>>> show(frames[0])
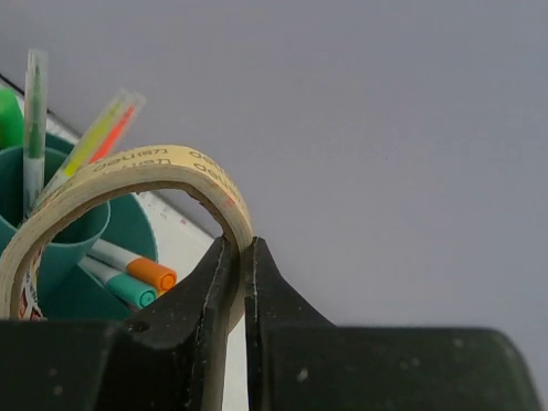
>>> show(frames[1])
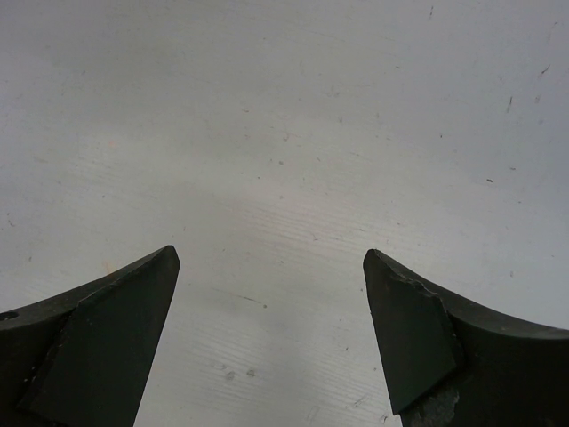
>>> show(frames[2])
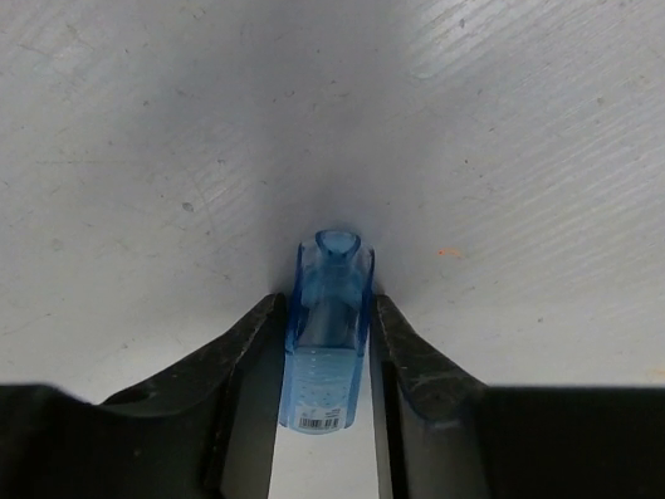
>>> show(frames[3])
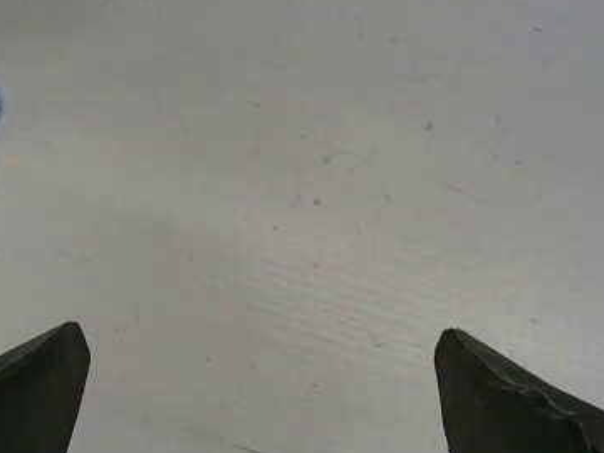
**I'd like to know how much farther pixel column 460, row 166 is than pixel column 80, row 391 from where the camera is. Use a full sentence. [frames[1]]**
The distance from the camera to pixel column 460, row 166 minus the distance to pixel column 80, row 391 comes out to 19.4 centimeters.

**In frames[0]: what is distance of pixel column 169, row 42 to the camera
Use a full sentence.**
Pixel column 169, row 42 lies at roughly 39.9 centimeters from the camera.

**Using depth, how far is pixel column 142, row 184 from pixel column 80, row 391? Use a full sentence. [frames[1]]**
The distance separating pixel column 142, row 184 and pixel column 80, row 391 is roughly 21.5 centimeters.

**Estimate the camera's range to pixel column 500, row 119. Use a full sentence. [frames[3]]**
The z-distance from the camera to pixel column 500, row 119 is 29.5 centimeters.

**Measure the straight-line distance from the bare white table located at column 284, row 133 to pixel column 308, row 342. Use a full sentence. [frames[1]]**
The bare white table located at column 284, row 133 and pixel column 308, row 342 sit about 16.1 centimeters from each other.

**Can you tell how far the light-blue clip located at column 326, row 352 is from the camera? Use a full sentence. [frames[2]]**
Along the camera's viewing axis, the light-blue clip located at column 326, row 352 is 14.1 centimeters out.

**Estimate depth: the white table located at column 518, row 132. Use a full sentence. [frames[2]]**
By my estimate, the white table located at column 518, row 132 is 11.3 centimeters from the camera.

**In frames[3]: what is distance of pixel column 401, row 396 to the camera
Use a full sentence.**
The range from the camera to pixel column 401, row 396 is 26.5 centimeters.

